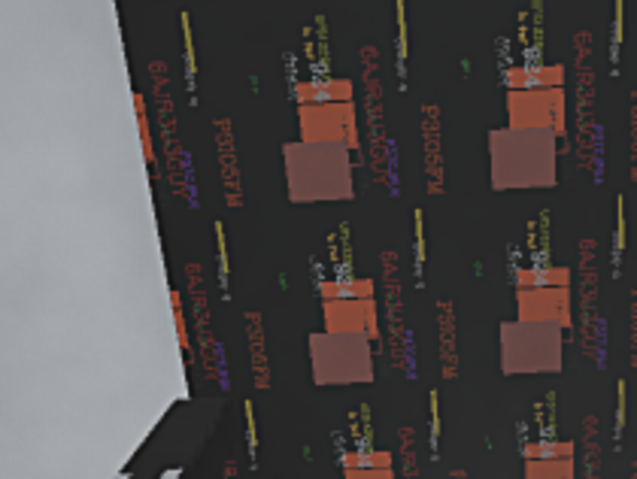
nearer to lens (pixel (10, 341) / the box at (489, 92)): box at (489, 92)
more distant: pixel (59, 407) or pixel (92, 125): pixel (59, 407)
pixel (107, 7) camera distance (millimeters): 248
